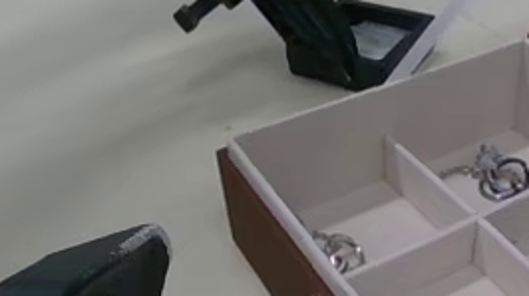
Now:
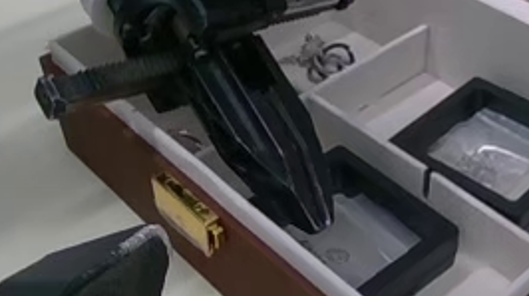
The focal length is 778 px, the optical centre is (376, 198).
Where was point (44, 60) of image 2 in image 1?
[221, 153]
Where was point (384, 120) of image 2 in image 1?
out of view
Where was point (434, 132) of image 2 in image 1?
out of view
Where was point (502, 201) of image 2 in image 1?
out of view
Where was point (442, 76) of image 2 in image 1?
out of view
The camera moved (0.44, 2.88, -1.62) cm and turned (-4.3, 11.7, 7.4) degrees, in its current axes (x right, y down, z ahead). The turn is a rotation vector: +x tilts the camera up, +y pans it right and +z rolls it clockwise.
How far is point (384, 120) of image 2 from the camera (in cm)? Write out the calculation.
Match in image 1: out of view, so can't triangulate
Estimated depth ≈ 36.9 cm
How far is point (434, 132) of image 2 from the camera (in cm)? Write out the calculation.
Match in image 1: out of view, so can't triangulate
Estimated depth ≈ 34.7 cm
